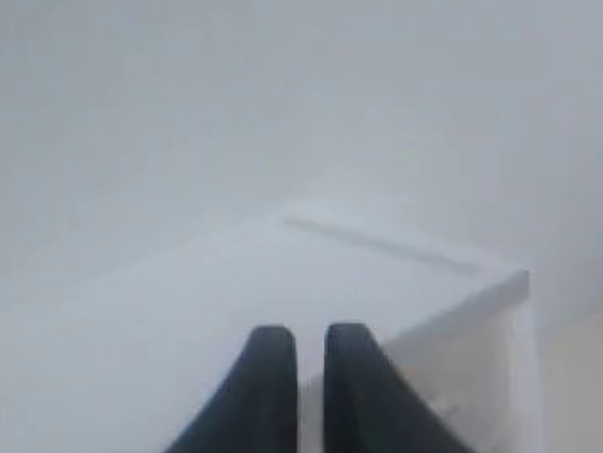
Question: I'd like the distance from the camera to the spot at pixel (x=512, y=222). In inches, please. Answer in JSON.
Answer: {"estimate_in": 32.1}

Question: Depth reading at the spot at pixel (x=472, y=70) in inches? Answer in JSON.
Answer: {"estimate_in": 29.4}

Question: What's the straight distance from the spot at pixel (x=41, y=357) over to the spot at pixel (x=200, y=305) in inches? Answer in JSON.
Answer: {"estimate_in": 4.1}

